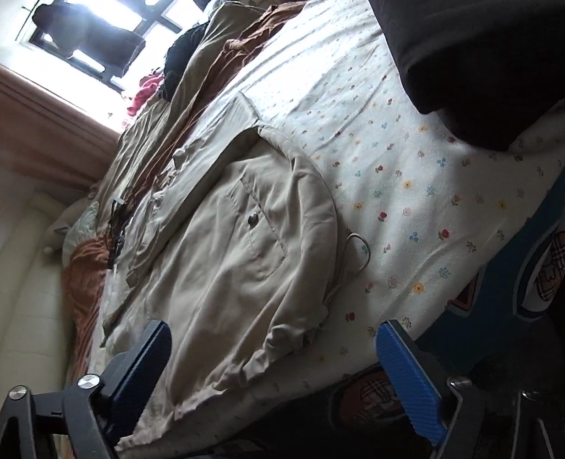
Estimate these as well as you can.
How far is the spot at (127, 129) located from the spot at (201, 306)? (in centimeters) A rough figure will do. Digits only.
163
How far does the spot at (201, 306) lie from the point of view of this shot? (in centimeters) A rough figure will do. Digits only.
26
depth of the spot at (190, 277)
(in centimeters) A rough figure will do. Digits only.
34
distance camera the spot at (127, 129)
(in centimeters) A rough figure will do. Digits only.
147
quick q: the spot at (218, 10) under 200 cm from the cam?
yes
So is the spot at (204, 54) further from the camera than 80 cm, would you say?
yes
